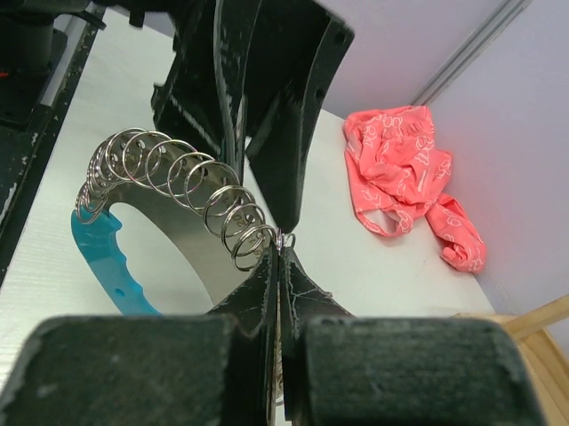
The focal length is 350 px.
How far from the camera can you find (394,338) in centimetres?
3.2

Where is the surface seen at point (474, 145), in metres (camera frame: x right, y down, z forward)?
(0.411, -0.150, 0.745)

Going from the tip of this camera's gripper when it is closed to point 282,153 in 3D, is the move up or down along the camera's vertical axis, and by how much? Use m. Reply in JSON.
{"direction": "up", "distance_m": 0.052}

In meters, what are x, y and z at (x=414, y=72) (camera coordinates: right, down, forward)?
(0.309, -0.337, 0.817)

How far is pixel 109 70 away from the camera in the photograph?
1.496 ft

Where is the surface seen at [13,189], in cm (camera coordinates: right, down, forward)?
(-22.4, -2.0, 28.5)

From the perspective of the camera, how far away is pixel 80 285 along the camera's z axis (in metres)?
0.267

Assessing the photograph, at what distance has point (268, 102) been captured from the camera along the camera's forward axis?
8.38 inches

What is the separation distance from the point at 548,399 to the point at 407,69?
2.267 feet

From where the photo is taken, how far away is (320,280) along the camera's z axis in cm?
42.0

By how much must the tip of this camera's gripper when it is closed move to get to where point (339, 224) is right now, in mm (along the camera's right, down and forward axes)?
(84, -2, 371)

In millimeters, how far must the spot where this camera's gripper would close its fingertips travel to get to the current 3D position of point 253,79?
109

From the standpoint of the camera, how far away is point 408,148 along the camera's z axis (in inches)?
26.30

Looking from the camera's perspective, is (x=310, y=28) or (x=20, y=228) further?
(x=20, y=228)

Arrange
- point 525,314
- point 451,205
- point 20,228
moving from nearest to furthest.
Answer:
point 20,228 < point 525,314 < point 451,205

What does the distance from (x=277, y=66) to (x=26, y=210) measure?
23.8 cm

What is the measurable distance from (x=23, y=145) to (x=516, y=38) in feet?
2.882

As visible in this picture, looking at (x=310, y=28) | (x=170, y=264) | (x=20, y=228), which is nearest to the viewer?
(x=310, y=28)

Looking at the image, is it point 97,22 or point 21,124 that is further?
point 97,22

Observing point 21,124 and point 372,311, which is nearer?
point 21,124

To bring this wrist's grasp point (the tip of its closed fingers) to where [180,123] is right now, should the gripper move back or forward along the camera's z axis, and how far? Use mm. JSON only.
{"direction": "forward", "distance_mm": 41}

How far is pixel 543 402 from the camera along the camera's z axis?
1.658 feet

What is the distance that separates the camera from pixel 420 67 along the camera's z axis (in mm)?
811

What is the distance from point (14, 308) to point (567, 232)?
73.7 cm

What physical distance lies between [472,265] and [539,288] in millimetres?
109

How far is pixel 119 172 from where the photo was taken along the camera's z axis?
14.2 cm

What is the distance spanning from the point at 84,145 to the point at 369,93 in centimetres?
67.2
